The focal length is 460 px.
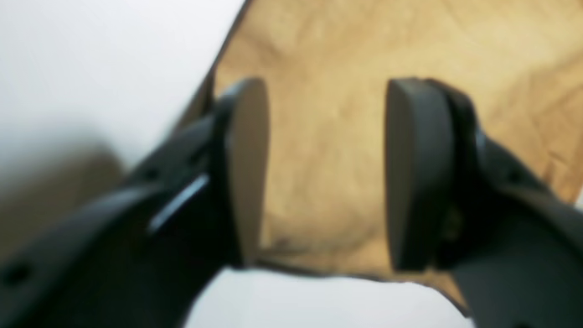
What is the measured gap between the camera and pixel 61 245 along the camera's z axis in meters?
0.069

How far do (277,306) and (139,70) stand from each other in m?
0.125

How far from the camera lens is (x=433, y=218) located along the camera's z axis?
0.089m

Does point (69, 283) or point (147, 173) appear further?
point (147, 173)

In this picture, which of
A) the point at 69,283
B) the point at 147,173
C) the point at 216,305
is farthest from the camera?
the point at 216,305

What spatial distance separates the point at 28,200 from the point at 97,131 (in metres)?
0.026

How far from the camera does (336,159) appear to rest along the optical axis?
0.646 feet

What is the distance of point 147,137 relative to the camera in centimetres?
15.3

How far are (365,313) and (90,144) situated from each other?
0.614 feet

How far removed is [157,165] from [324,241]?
0.131 meters

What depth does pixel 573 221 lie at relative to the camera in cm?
6.6

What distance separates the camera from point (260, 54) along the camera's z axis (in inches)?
6.78

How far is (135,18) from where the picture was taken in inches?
5.51

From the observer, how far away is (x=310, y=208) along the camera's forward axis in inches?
7.76

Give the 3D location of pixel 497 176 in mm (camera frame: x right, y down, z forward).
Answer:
(38, 2, 81)

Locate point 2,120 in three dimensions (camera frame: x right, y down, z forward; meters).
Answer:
(-0.076, -0.012, 0.127)

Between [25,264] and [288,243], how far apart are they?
14.3 centimetres

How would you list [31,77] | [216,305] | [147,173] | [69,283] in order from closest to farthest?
1. [69,283]
2. [147,173]
3. [31,77]
4. [216,305]

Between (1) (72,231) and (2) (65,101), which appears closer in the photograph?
(1) (72,231)

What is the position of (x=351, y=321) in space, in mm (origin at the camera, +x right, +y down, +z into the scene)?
(34, 88, 260)

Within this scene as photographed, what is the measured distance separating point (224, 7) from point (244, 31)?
1.1cm

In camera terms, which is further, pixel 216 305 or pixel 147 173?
pixel 216 305

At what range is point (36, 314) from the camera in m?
0.058
